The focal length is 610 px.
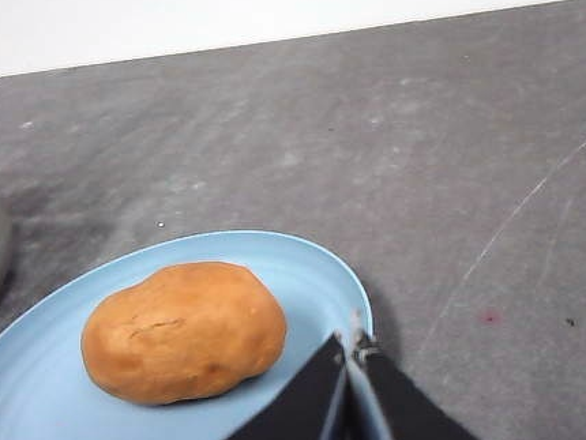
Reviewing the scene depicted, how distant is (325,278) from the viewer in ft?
1.063

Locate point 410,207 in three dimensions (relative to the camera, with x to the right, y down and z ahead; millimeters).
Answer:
(76, -8, 390)

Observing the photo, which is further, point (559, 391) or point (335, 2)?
point (335, 2)

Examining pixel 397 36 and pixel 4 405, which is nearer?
pixel 4 405

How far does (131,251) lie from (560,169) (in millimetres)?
290

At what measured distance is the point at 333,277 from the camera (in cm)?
32.0

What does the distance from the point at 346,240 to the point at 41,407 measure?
0.609 ft

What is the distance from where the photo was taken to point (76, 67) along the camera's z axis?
2.867ft

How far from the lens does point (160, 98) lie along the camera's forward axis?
2.256 feet

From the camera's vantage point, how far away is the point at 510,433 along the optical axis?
23.7cm

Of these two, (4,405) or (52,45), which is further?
(52,45)

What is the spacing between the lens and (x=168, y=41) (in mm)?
833

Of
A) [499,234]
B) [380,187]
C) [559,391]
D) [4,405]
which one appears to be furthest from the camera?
[380,187]

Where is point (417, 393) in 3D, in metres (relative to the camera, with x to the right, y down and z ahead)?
(0.020, 0.029, 0.099)

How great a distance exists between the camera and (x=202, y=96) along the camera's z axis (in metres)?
0.666

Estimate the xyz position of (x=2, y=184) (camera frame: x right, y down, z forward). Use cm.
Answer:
(-25.7, -3.1, 57.7)

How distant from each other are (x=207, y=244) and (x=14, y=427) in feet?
0.437

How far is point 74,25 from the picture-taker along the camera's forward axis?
0.852 metres

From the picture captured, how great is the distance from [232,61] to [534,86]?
0.374 metres

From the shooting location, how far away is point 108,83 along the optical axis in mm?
776

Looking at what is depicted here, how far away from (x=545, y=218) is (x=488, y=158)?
0.274 feet

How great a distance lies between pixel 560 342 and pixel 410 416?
0.683 ft

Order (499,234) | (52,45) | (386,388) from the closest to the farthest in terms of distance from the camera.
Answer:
(386,388) < (499,234) < (52,45)
